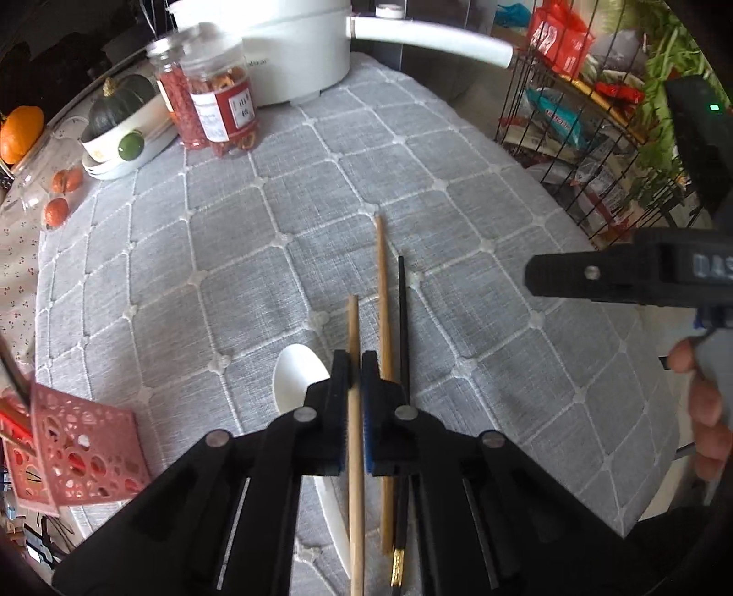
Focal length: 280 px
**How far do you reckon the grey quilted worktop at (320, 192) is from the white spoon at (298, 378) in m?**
I get 0.148 m.

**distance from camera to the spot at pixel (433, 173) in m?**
Close to 0.233 m.

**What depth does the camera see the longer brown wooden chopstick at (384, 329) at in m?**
The longer brown wooden chopstick at (384, 329) sits about 0.172 m away.

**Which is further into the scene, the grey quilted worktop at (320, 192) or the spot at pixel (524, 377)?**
Probably the grey quilted worktop at (320, 192).

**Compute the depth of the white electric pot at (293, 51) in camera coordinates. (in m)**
Close to 0.212 m.

